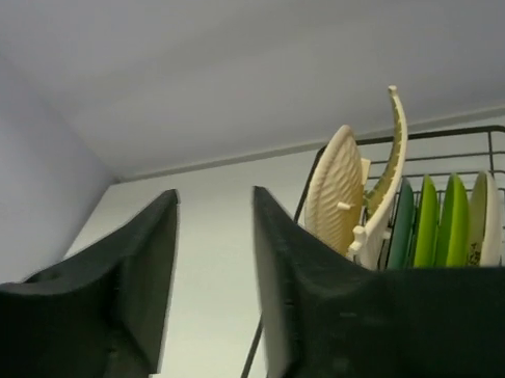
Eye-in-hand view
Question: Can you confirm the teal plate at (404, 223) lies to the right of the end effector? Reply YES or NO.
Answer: YES

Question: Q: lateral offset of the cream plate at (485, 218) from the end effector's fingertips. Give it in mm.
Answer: 235 mm right

